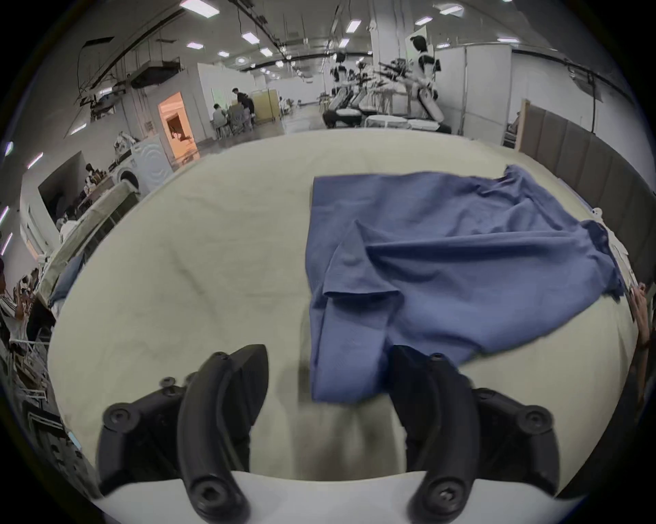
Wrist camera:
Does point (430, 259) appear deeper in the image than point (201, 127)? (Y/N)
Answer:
N
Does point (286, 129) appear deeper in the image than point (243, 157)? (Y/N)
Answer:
Y
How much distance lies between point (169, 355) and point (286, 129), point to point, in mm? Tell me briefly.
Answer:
Straight line: 5229 millimetres.
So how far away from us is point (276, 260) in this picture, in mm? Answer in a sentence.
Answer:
Point (276, 260) sits about 190 millimetres away.
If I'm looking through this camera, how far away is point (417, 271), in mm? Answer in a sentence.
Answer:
The depth is 172 millimetres.
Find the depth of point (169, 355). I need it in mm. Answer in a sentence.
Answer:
I'd say 124 millimetres.
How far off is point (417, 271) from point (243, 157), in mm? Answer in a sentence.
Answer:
The distance is about 632 millimetres.
